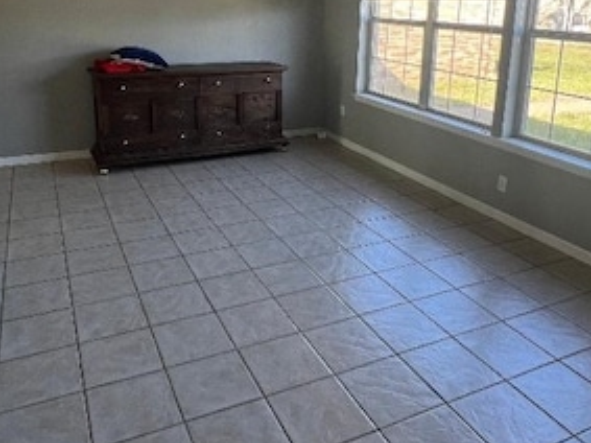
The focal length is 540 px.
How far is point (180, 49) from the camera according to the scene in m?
4.89

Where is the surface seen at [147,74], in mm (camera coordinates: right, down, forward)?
(-1253, -1265, 4424)

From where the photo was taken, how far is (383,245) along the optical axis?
11.2 feet

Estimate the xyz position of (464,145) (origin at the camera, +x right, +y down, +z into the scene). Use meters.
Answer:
(1.25, -0.59, 3.98)

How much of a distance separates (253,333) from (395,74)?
120 inches

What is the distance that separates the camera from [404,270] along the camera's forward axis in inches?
124

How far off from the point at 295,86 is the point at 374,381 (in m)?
3.86

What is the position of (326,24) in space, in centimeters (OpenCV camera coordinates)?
(33, -209, 540)

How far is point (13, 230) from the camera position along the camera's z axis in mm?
3484

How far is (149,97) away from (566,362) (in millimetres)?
3553

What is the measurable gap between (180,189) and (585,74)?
114 inches

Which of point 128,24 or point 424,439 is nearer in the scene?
point 424,439

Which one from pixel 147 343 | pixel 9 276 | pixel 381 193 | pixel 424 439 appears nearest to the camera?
pixel 424 439

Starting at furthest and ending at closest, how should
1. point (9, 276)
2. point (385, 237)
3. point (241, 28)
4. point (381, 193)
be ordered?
1. point (241, 28)
2. point (381, 193)
3. point (385, 237)
4. point (9, 276)

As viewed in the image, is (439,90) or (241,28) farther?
(241,28)

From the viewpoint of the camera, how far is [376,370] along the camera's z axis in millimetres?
2381

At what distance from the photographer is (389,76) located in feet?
15.9

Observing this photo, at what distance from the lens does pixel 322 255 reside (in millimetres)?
3266

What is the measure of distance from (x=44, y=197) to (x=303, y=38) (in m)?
2.93

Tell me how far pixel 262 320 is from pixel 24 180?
2737mm

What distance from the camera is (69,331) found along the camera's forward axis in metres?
2.56

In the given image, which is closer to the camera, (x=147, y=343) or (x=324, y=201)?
(x=147, y=343)

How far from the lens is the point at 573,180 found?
3231mm
